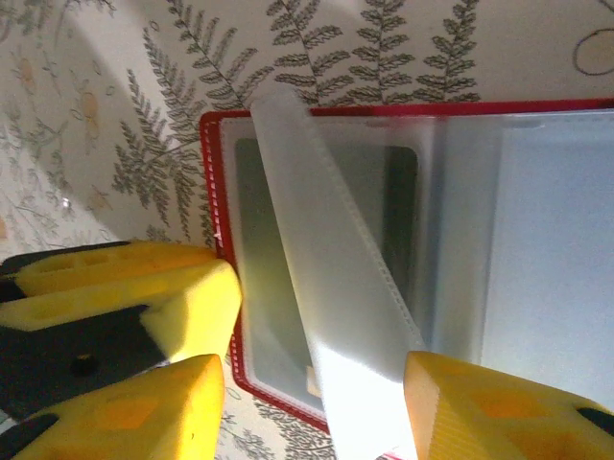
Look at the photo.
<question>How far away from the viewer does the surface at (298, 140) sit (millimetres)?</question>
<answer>102 mm or so.</answer>
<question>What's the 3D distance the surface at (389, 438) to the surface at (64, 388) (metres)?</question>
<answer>About 0.085 m.</answer>
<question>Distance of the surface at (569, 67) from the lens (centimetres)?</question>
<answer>Maybe 7.0 cm.</answer>
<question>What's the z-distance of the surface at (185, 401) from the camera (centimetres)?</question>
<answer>It's about 6.9 cm away.</answer>
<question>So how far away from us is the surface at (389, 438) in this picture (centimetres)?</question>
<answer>Maybe 10.6 cm.</answer>
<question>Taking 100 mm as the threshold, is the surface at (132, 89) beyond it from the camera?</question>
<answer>Yes.</answer>
